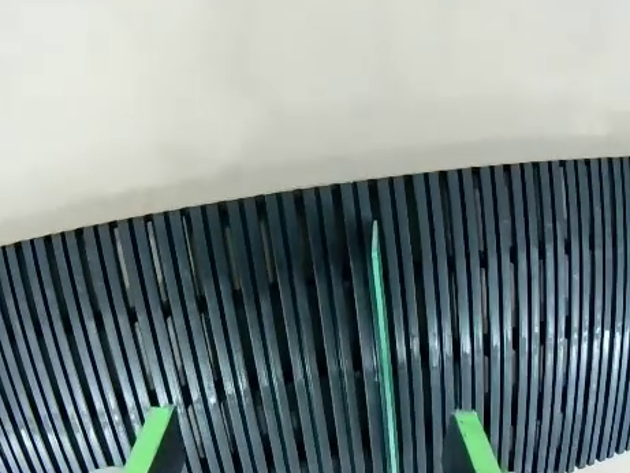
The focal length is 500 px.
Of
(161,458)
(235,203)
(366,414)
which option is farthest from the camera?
(366,414)

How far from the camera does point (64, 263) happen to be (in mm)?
195

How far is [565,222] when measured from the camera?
0.719 ft

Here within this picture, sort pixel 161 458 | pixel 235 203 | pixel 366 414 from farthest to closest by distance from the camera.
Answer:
1. pixel 366 414
2. pixel 235 203
3. pixel 161 458

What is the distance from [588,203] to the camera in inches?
8.64

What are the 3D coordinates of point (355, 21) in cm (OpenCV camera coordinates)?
(2.0, -10.2, 21.6)

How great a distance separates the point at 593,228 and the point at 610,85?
88 mm

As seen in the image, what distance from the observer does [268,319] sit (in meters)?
0.209

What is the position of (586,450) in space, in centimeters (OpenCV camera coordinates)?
(16.3, 12.2, 23.8)

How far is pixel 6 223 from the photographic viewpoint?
209mm

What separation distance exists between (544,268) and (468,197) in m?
0.055

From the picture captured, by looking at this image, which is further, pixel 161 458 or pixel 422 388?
pixel 422 388

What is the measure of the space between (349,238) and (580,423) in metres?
0.172

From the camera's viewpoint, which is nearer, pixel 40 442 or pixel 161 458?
pixel 161 458

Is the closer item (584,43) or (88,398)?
(88,398)

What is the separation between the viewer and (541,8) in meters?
0.225

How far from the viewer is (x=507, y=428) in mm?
228

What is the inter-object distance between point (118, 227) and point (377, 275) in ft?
0.378

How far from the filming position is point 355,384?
219 mm

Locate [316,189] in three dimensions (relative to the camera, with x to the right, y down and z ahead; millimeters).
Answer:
(1, -20, 205)

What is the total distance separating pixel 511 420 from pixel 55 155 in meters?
0.267

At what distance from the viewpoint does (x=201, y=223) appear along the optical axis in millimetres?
200
